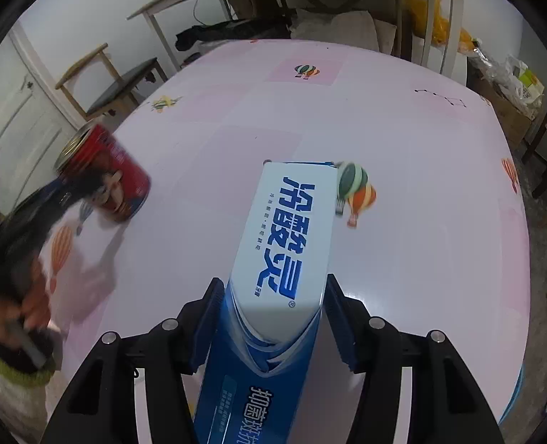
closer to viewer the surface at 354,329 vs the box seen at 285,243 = The surface at 354,329.
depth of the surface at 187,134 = 237 millimeters.
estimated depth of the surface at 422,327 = 106 millimeters.
